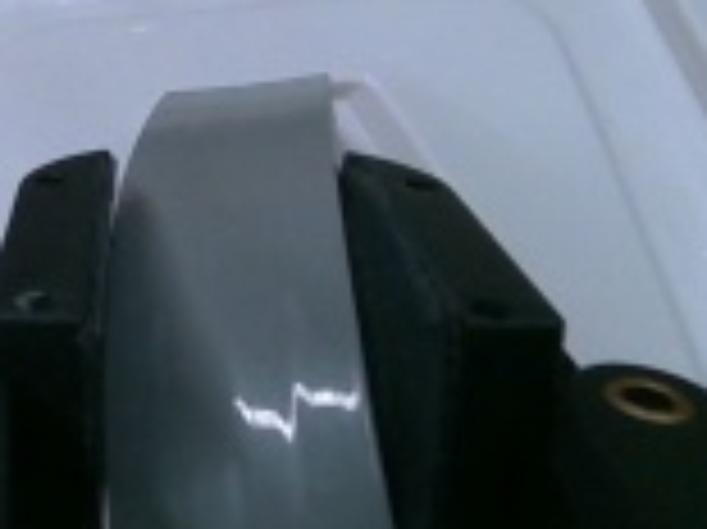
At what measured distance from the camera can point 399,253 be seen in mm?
83

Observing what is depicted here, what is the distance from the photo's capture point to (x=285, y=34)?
0.181m

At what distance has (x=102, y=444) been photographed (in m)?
0.073

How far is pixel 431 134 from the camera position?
0.171m

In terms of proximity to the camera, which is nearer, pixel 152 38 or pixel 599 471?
pixel 599 471

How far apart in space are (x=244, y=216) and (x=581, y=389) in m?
0.028

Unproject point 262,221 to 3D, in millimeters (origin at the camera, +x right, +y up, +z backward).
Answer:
(-8, 4, -82)

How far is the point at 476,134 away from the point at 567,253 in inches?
1.00

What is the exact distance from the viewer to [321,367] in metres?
0.075

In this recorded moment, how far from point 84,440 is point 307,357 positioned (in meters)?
0.017

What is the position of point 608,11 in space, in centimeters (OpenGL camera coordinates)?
(4.4, 4.6, -18.7)

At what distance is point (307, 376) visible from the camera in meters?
0.074

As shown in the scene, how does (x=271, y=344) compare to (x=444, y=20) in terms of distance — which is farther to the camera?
(x=444, y=20)

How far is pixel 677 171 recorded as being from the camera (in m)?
0.169

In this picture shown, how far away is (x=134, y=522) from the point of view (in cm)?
7.3

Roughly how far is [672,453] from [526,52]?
0.123 metres

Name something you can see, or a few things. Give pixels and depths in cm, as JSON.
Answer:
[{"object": "grey handle", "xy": [248, 367], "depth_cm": 7.3}]

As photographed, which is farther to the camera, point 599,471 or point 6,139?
point 6,139
